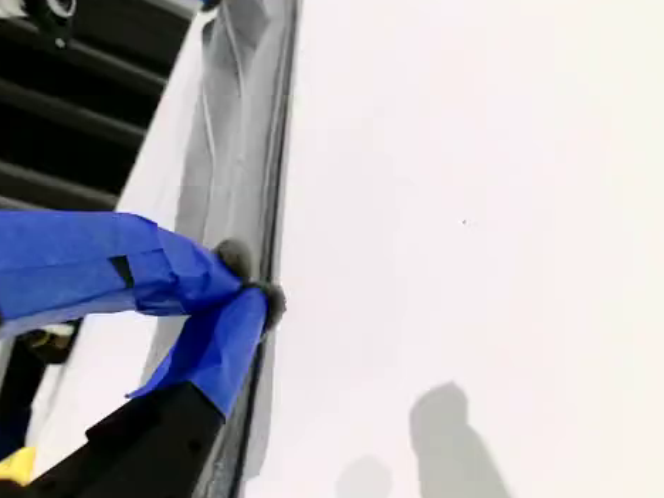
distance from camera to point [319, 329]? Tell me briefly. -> Depth: 7.7in.
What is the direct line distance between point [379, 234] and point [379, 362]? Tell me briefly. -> Somewhere around 1.4in.
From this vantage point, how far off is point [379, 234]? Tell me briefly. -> I'd estimate 7.0in.
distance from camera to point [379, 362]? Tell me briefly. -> Around 6.4in.
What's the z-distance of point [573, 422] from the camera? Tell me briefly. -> Maybe 4.2in.
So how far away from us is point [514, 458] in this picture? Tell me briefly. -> About 4.6in.
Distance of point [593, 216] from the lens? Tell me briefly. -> The depth is 4.5in.
